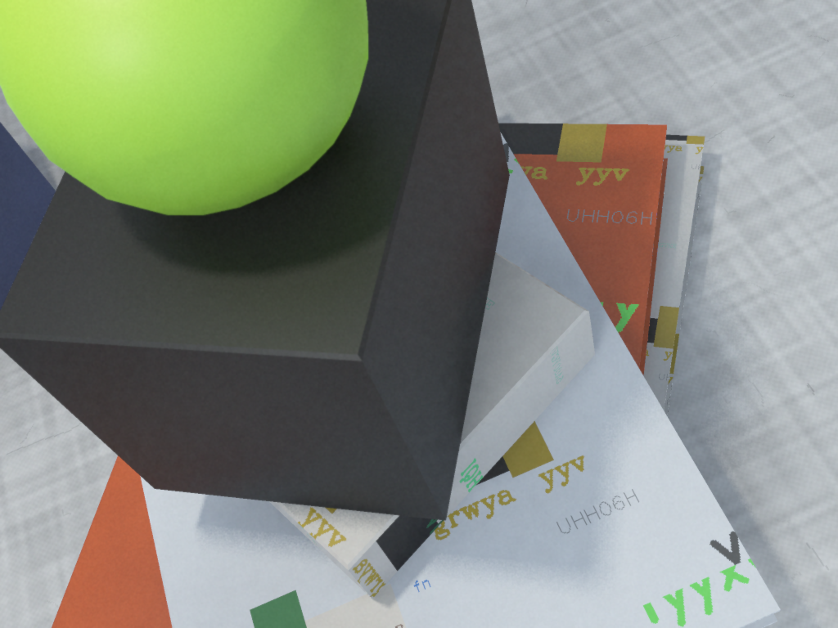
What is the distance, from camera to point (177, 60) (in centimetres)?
15.9

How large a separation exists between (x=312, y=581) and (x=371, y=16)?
0.146 metres

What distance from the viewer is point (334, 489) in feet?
0.792

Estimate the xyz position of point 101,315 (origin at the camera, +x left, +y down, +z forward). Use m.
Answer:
(0.062, 0.000, 0.199)

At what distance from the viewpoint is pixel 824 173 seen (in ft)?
1.183

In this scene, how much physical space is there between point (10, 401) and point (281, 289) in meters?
0.234

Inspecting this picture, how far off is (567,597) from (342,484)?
0.066m

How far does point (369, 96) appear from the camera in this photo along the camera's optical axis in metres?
0.215

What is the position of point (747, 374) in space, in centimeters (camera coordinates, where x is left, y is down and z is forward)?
(-10.5, 2.0, 32.6)

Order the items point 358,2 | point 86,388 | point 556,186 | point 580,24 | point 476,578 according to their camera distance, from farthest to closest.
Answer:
point 580,24, point 556,186, point 476,578, point 86,388, point 358,2

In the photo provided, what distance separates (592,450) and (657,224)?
0.331 feet

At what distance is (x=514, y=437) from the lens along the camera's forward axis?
277mm

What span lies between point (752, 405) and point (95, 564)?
206mm

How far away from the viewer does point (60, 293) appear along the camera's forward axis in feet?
0.670

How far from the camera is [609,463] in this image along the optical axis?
0.890ft

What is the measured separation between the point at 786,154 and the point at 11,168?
0.977 ft

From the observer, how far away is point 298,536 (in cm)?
27.9

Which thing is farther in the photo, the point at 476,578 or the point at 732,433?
the point at 732,433

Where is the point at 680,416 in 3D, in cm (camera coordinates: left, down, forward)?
(-8.3, 3.3, 32.3)

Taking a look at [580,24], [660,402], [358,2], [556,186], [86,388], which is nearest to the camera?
[358,2]

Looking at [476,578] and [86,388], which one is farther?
[476,578]

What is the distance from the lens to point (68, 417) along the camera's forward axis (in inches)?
14.75
